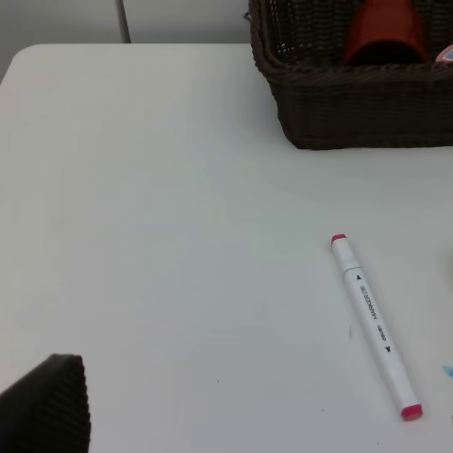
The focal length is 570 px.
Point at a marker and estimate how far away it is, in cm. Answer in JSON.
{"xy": [374, 324], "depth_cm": 41.9}
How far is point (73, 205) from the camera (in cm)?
50.7
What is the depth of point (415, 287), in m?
0.449
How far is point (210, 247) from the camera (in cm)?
47.5
